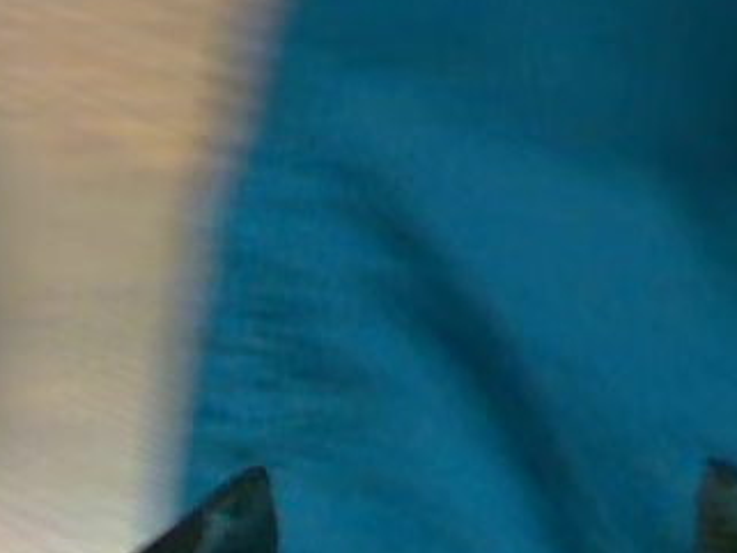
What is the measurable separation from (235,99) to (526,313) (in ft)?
0.488

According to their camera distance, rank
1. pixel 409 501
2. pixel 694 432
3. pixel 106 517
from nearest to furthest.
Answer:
pixel 694 432
pixel 409 501
pixel 106 517

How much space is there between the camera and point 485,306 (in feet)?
0.897

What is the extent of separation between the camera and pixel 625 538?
0.251 m

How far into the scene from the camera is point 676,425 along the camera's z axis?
0.811 ft

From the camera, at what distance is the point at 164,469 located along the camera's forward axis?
0.314m

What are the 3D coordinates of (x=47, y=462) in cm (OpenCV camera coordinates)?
(-13.1, 7.7, 33.3)

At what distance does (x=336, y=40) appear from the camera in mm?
302

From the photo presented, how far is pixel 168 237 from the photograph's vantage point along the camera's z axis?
0.321 meters

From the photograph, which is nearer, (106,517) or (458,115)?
(458,115)

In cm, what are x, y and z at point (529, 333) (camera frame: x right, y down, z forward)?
(5.9, 2.1, 26.7)

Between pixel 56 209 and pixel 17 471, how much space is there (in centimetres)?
11.1

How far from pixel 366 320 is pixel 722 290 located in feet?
0.430

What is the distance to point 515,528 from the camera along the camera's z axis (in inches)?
10.38

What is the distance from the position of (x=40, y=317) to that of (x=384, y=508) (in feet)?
0.558

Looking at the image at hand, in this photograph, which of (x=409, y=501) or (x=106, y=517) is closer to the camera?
(x=409, y=501)

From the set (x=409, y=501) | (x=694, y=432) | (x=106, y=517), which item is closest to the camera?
(x=694, y=432)

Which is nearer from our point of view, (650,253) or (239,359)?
(650,253)

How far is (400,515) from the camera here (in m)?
0.279

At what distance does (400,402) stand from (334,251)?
0.210ft

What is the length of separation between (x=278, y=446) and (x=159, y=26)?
0.603ft

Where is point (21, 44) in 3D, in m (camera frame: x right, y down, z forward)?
(-0.153, -0.104, 0.354)

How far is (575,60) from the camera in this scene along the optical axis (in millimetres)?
267
